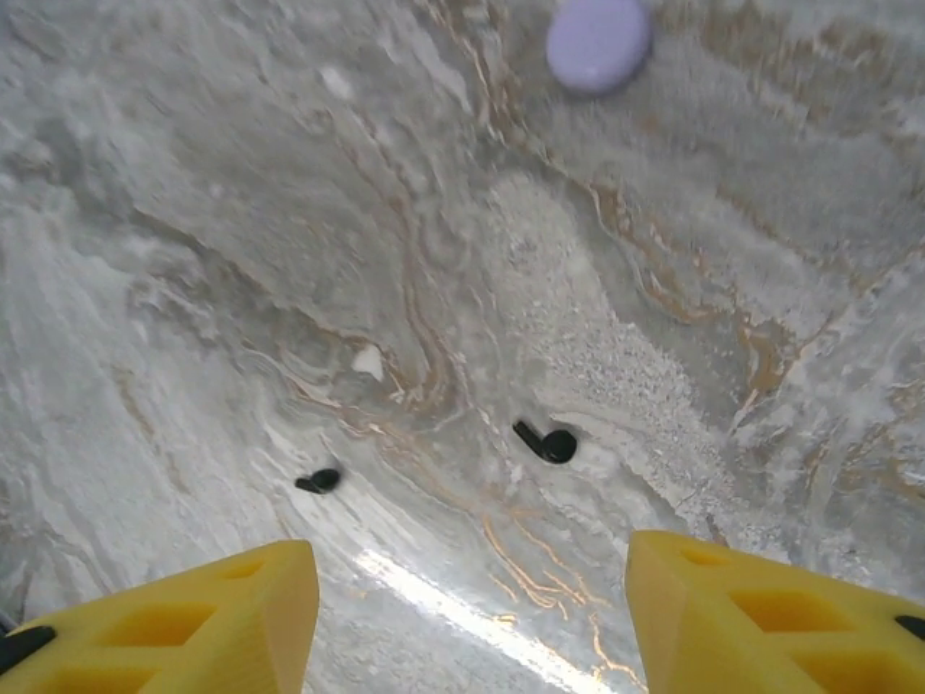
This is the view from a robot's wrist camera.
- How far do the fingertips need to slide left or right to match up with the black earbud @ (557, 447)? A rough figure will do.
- 4 centimetres to the right.
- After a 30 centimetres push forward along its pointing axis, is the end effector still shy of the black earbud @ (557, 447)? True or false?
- False.
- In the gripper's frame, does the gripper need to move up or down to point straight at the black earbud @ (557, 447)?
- Down.
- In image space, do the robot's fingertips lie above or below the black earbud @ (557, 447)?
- Below.
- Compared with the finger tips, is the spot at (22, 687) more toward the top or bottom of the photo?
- Bottom.
